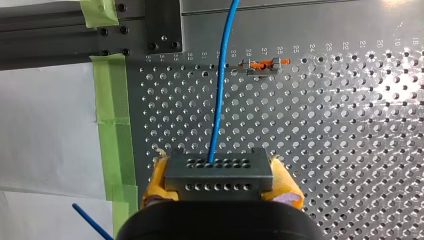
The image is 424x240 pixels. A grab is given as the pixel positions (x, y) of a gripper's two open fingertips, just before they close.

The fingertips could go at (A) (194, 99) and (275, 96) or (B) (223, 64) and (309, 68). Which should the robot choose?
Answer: B

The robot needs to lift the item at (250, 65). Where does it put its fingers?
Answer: [[265, 83], [266, 47]]

